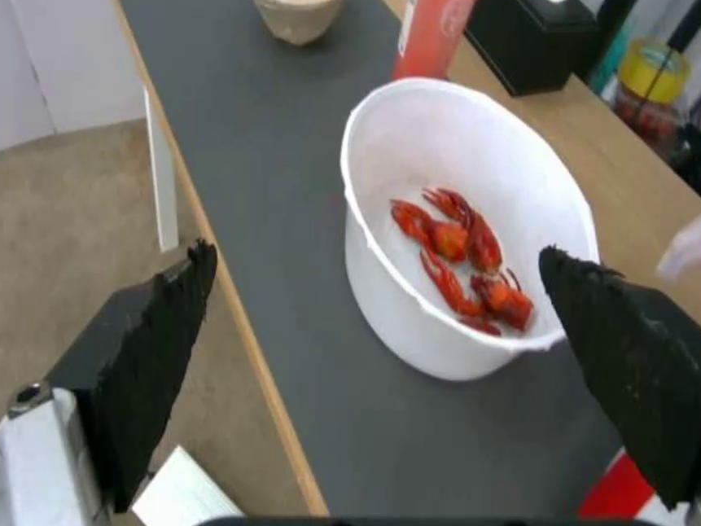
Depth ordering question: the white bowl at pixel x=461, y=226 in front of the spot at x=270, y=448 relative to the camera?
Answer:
Yes.
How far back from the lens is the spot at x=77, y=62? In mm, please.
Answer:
1233 millimetres, roughly.
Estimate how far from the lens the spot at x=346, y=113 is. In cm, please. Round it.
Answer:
Somewhere near 50 centimetres.
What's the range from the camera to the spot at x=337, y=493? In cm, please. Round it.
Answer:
About 29 centimetres.
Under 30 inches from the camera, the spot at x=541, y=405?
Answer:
Yes.
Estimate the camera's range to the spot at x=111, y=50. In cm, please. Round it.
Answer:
126 centimetres or so.
